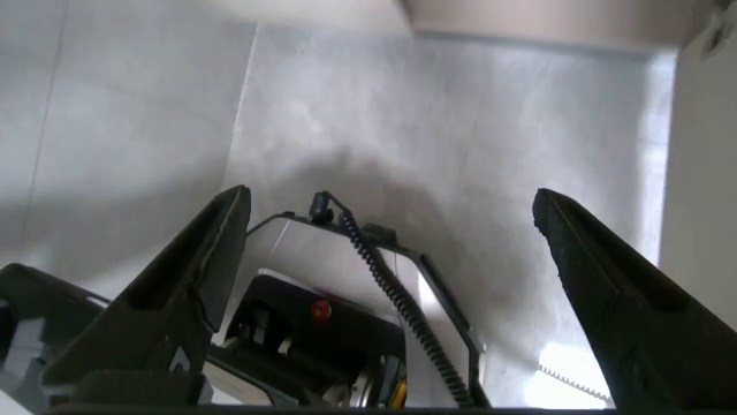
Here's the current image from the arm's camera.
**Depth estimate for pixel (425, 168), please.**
It's 0.769 m away.

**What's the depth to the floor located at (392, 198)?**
It's roughly 0.794 m from the lens.

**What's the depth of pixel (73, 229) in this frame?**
About 0.674 m.

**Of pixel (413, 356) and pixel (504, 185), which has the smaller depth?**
Pixel (413, 356) is closer.

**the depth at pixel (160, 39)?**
Approximately 0.706 m.

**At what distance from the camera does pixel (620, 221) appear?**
That's 0.645 m.

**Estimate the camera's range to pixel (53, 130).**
That's 0.602 m.

